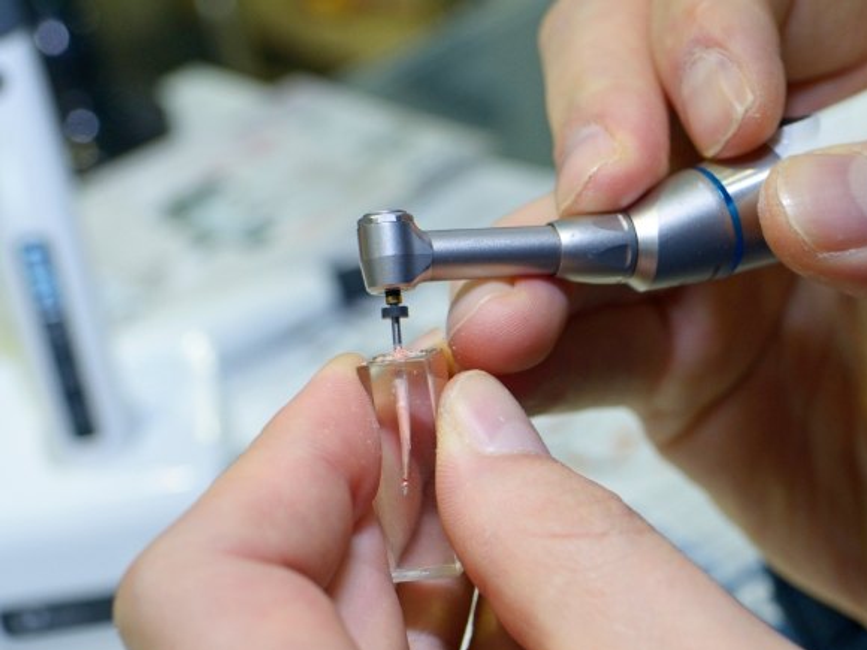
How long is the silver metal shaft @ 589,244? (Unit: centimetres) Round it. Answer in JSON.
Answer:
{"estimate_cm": 5}
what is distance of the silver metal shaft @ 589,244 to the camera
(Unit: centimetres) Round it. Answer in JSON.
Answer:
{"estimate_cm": 24}
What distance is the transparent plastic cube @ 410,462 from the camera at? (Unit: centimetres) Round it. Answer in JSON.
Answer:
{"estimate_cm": 23}
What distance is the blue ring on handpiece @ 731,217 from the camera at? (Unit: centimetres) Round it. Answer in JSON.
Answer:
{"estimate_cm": 24}
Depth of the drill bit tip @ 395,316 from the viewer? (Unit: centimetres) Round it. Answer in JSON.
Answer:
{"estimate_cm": 23}
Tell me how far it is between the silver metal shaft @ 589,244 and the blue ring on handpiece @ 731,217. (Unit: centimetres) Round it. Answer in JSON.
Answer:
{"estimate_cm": 2}
